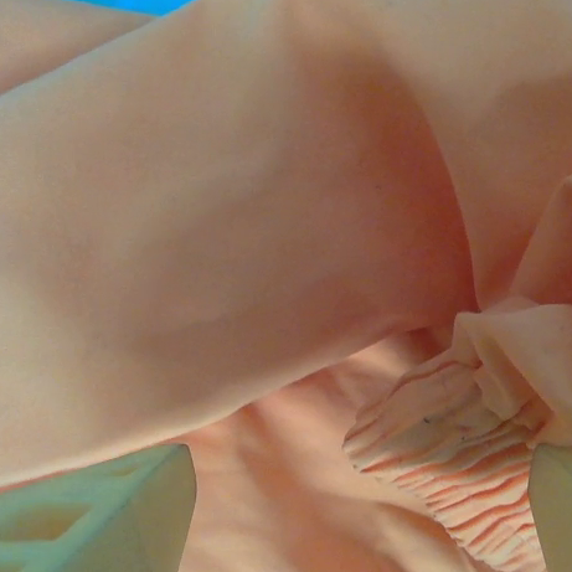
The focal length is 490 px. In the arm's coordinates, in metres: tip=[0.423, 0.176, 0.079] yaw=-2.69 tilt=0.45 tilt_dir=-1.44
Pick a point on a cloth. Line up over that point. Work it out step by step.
Cloth: pixel (289, 176)
Going straight down, the gripper lands at: (353, 445)
Error right in the picture ~ -0.013 m
Error up in the picture ~ 0.064 m
Picture right, in the arm's axes = (cos(yaw), sin(yaw)) = (cos(-2.69), sin(-2.69)) = (-0.900, -0.436)
Picture up, in the arm's axes = (-sin(yaw), cos(yaw)) = (0.436, -0.900)
Move = error right * picture right + error up * picture up = -0.013 * (-0.900, -0.436) + 0.064 * (0.436, -0.900) = (0.040, -0.052) m
Target = tip + move = (0.423, 0.176) + (0.040, -0.052) = (0.463, 0.124) m
Length of the move = sqrt(0.040**2 + (-0.052)**2) = 0.066 m
Lined up already (within 0.02 m)? 0.066 >= 0.02, so no
